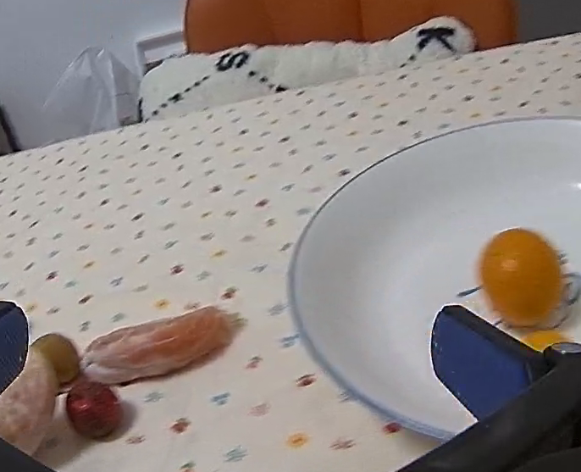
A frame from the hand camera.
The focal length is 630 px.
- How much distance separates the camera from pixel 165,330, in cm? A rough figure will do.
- It's about 28 centimetres away.
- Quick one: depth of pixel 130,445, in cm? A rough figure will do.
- 25 centimetres, roughly.
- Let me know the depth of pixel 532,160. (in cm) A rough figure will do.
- Around 31 centimetres.
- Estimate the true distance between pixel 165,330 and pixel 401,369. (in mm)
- roughly 106 millimetres
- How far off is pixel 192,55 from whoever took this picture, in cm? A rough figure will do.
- 85 centimetres or so.
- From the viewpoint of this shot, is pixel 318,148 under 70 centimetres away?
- Yes.
